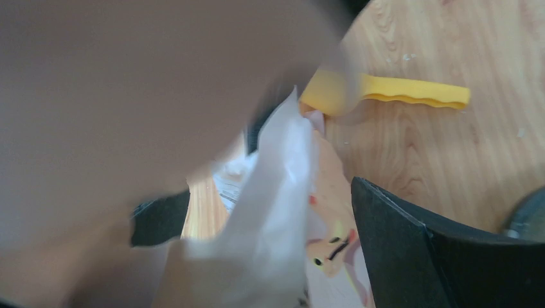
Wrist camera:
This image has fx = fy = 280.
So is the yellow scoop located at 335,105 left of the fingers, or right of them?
Right.
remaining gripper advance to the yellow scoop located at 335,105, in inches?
Approx. 7.4 inches.
